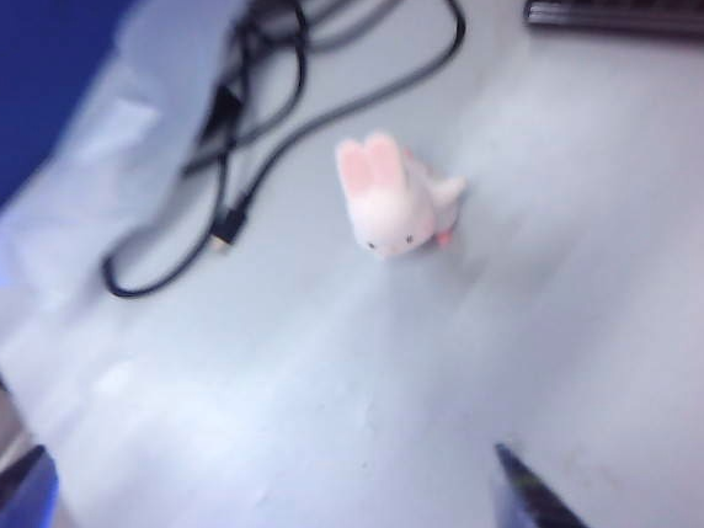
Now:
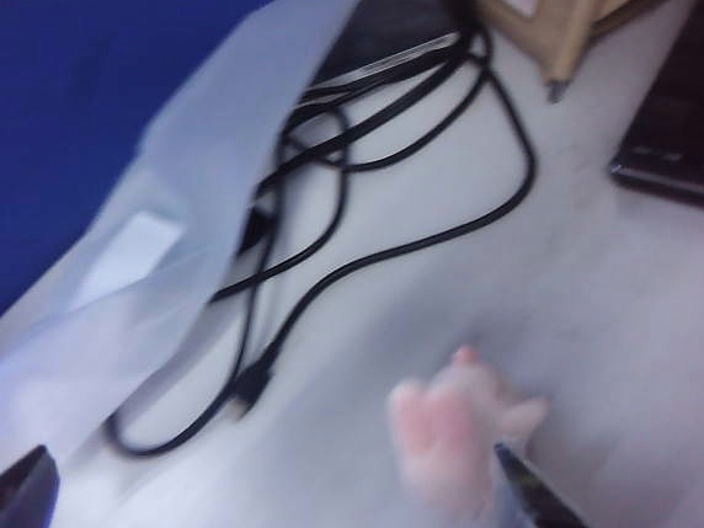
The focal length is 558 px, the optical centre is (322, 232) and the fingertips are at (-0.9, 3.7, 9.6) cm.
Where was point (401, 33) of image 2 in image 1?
out of view
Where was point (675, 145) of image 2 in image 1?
out of view
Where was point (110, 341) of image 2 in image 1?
[100, 194]
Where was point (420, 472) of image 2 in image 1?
[363, 207]
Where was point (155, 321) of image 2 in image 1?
[139, 173]
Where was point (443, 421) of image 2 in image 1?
[379, 160]
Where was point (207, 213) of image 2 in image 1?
[179, 87]
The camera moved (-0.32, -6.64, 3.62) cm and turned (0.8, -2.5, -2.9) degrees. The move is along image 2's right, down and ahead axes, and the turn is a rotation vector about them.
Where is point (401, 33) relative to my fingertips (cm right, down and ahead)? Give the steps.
Match in image 1: out of view, so can't triangulate
Estimated depth ~ 29.7 cm
Right of the camera = (x - centre x) * depth / focal length = (401 - 322) * 29.7 / 558 = 4.2 cm
Down from the camera = (y - centre y) * depth / focal length = (33 - 232) * 29.7 / 558 = -10.6 cm
Offset = (right, down, depth) - fingertips = (4.2, -10.6, 29.7) - (-0.9, 3.7, 9.6) = (5.1, -14.3, 20.1) cm
If I closed now, would that point be between the fingertips? no
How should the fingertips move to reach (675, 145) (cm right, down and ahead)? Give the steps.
Match in image 1: out of view, so can't triangulate
Estimated depth ~ 19.9 cm
Right of the camera = (x - centre x) * depth / focal length = (675 - 322) * 19.9 / 558 = 12.6 cm
Down from the camera = (y - centre y) * depth / focal length = (145 - 232) * 19.9 / 558 = -3.1 cm
Offset = (right, down, depth) - fingertips = (12.6, -3.1, 19.9) - (-0.9, 3.7, 9.6) = (13.5, -6.8, 10.3) cm
If I closed now, would that point be between the fingertips? no
